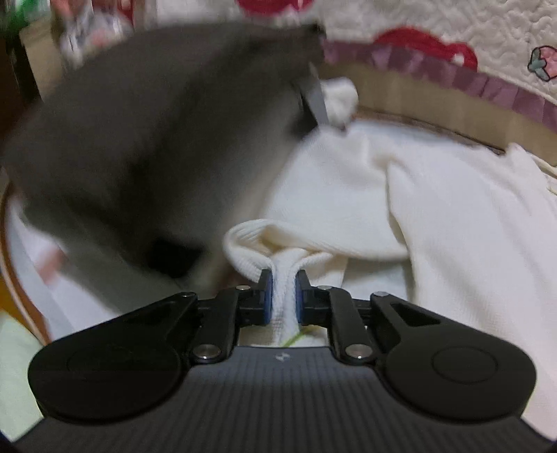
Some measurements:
From where this photo was taken, how far away is the spot at pixel 310,194? Use cm. 23.7
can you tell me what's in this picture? a black robot gripper is in front of a rumpled white piece of fabric that looks like a garment, with a blurry dark boxy object on the left and a colorful print in the background.
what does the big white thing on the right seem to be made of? soft fabric
The spot at pixel 391,110 vs the white garment at 452,209: is the first one nearer the camera? Reply YES or NO. NO
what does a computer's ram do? it temporarily holds the data and programs the computer is using at the moment.
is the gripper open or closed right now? it looks closed or nearly closed, with just a small gap between the fingers.
